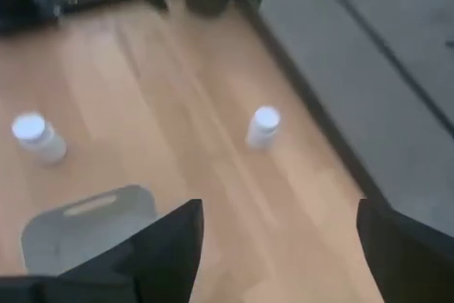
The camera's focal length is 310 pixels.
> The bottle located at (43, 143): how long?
about 77 mm
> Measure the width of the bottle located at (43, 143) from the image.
about 43 mm
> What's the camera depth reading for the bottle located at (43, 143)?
about 394 mm
